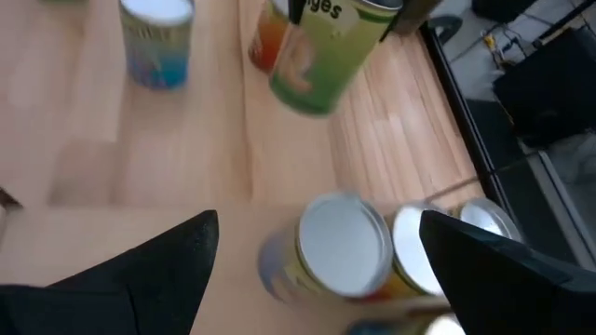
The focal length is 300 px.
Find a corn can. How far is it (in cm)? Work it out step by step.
Pixel: (155, 20)
Edges: (125, 44), (189, 44)
Size in the image = 189 - 125 = 64 px
Actual size ≈ 6.2 cm
Depth = focal length · actual size / size in the image = 300 · 6.2 / 64 = 29.1 cm
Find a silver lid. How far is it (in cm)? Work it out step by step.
Pixel: (345, 236)
Edges: (308, 206), (383, 282)
Size in the image = √((383 - 308)² + (282 - 206)²) = 107 px
Actual size ≈ 6.9 cm
Depth = focal length · actual size / size in the image = 300 · 6.9 / 107 = 19.3 cm
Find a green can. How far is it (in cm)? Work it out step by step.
Pixel: (331, 41)
Edges: (299, 24), (361, 63)
Size in the image = √((361 - 299)² + (63 - 24)²) = 73 px
Actual size ≈ 5.4 cm
Depth = focal length · actual size / size in the image = 300 · 5.4 / 73 = 22.2 cm
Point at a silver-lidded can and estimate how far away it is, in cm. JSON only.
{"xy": [326, 256], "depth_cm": 18.9}
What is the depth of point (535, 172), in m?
2.11
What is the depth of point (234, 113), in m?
0.37
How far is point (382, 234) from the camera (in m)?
0.21
